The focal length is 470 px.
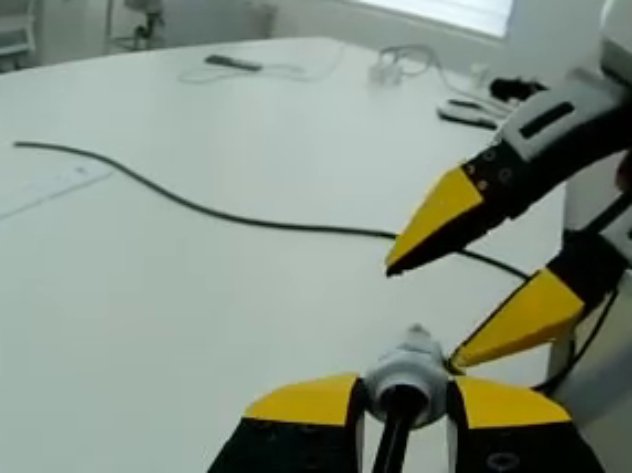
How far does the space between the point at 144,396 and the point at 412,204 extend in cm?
46.9

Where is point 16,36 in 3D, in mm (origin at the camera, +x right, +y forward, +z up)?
(-1948, 2307, 1125)

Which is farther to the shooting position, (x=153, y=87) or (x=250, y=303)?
(x=153, y=87)

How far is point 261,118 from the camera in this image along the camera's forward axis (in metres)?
0.90

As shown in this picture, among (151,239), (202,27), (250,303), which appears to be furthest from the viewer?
(202,27)

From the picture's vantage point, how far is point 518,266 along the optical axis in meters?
0.56

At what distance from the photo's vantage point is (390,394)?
117 millimetres

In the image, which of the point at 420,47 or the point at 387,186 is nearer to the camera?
the point at 387,186

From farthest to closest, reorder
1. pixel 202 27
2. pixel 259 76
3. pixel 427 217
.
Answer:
pixel 202 27 → pixel 259 76 → pixel 427 217

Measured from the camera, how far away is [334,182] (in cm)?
69.6

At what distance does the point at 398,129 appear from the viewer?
98.4 cm

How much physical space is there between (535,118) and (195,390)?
0.29 meters

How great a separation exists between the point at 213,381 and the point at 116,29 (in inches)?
140.99

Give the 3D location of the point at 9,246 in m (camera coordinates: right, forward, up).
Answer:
(-0.327, 0.421, -0.023)

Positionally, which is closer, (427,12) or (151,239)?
(151,239)

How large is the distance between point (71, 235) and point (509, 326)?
1.508 ft

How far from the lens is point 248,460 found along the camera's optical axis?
82 mm

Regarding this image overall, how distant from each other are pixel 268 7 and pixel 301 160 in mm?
2417

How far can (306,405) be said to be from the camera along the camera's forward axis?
0.327 ft

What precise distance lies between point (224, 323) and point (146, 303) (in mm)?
74

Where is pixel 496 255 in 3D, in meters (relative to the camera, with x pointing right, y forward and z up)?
(0.230, 0.573, -0.028)

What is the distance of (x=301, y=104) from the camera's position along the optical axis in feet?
3.35

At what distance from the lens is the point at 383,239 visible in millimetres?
567
